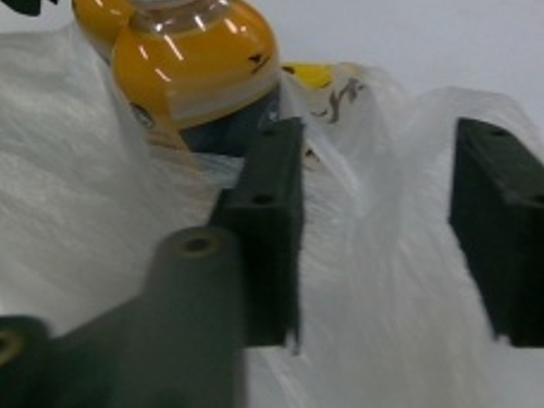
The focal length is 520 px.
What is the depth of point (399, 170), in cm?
28.5
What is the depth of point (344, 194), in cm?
27.5
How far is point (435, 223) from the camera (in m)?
0.258
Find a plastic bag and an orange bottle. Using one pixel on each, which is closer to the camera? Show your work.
Plastic bag: at (68, 201), depth ≈ 29.7 cm
Orange bottle: at (194, 51), depth ≈ 16.2 cm
Compare the depths: 16.2 < 29.7
Answer: orange bottle
